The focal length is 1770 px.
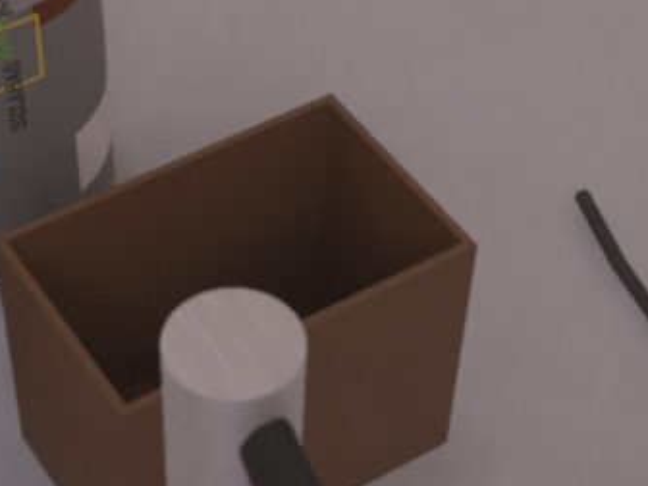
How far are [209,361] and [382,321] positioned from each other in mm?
212

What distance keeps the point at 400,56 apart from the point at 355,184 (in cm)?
14.1

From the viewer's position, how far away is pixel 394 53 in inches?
24.01

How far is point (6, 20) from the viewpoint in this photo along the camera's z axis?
45.4 centimetres

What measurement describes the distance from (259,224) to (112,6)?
16.3 cm

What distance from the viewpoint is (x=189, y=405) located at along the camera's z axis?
226mm

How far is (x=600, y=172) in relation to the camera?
574mm

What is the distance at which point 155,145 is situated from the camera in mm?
575

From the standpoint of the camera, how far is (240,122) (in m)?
0.584

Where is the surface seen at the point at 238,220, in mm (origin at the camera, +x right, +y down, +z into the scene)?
(-23, -6, 483)

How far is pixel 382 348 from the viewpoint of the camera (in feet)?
1.460

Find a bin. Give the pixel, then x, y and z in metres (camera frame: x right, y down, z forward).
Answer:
(243, 228), at (-0.022, -0.004, 0.486)

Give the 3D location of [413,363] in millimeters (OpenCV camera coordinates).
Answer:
(23, 31, 459)

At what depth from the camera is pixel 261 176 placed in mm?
476
